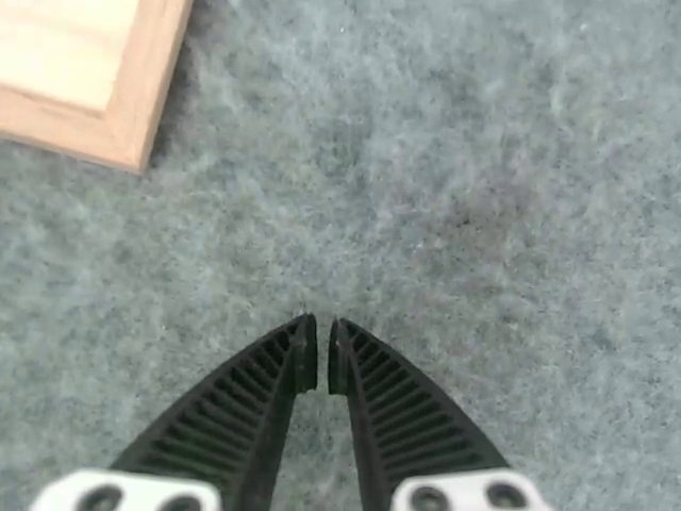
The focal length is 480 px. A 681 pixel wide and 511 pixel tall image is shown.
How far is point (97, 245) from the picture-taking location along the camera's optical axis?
125 millimetres

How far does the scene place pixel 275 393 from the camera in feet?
0.33

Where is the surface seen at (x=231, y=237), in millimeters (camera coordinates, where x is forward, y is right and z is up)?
(133, -29, 3)

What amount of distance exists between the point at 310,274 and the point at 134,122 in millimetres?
60

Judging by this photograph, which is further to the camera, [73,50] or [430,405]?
[73,50]

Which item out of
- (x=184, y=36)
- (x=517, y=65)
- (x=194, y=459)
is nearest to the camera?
(x=194, y=459)

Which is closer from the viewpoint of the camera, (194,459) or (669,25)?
(194,459)

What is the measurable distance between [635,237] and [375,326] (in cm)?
9.7

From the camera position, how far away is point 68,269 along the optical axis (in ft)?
0.41

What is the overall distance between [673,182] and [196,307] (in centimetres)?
16.5

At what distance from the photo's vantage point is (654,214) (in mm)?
167

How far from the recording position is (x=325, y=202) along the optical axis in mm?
140

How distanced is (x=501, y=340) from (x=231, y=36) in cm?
12.1

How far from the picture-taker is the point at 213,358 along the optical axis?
132mm

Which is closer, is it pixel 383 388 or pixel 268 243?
pixel 383 388

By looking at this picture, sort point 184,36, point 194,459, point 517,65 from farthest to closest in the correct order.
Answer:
point 517,65 → point 184,36 → point 194,459

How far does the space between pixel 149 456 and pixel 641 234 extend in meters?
0.17

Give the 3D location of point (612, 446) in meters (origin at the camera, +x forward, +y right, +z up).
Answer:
(0.161, 0.092, -0.066)

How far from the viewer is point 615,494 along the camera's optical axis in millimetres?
161

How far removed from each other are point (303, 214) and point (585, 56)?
11.0cm

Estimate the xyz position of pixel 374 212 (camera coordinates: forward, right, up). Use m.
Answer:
(0.143, 0.012, 0.011)

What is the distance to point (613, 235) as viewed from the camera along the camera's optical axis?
6.43 inches

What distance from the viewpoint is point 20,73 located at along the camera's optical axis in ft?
0.39
